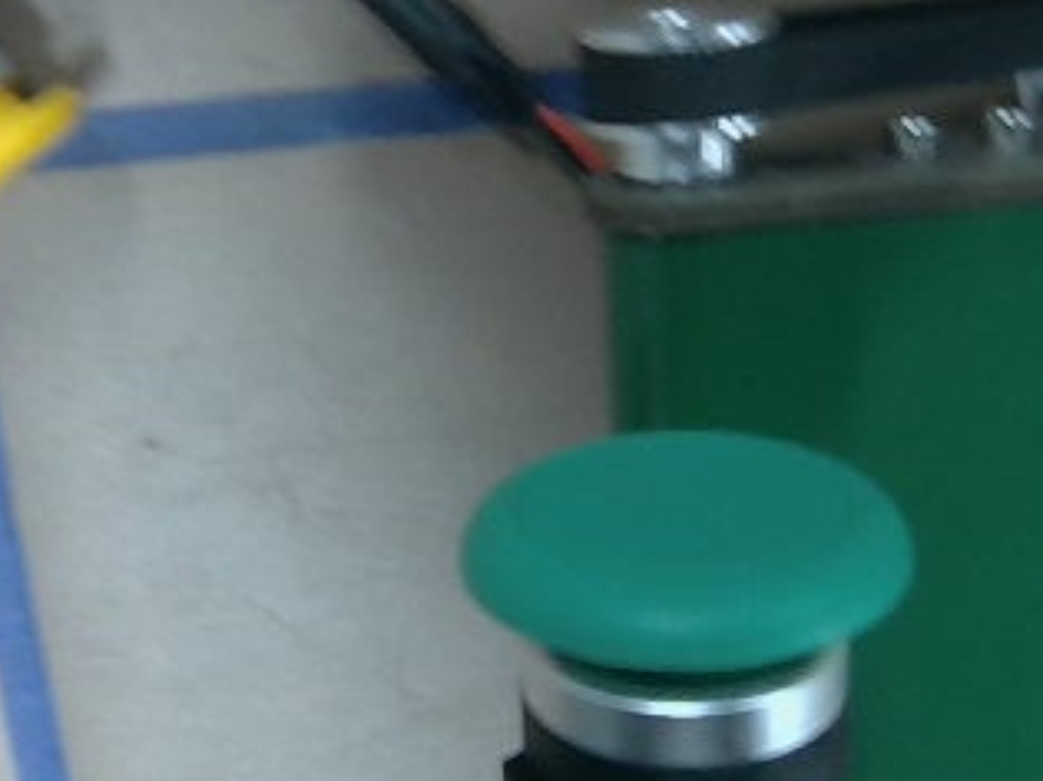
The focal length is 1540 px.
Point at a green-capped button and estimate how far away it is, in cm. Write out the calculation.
Position in the image: (650, 551)
Endpoints: (465, 551), (912, 551)
Size in pixels = 912 - 465 = 447 px
Actual size ≈ 3.8 cm
Depth = focal length * actual size / size in pixels = 1540 * 3.8 / 447 = 13.1 cm
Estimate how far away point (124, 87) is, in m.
0.27
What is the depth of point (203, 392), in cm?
28.4
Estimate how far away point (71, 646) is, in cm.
29.8
